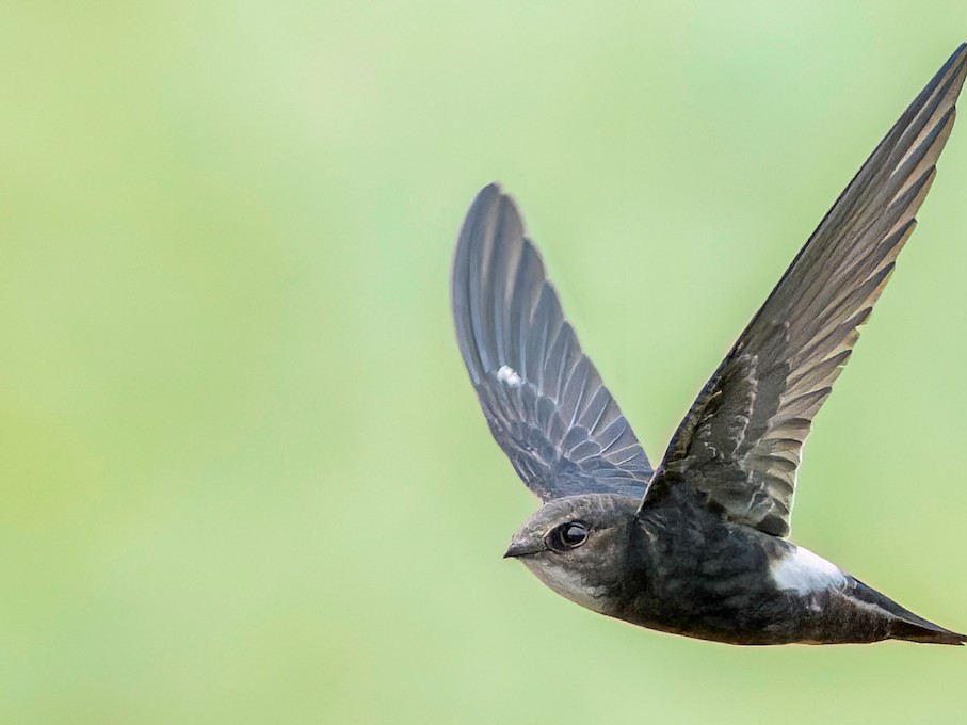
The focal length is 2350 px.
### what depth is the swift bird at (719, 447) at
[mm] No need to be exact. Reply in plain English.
It's 553 mm away.

